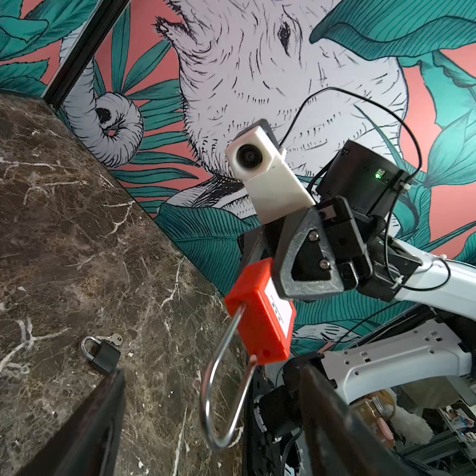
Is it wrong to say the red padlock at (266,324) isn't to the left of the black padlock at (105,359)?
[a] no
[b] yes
[a]

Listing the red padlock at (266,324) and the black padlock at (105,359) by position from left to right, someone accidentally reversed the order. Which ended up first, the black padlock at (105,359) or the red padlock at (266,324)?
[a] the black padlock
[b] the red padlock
[b]

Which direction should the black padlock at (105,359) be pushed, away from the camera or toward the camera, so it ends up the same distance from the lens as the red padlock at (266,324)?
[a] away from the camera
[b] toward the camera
[b]

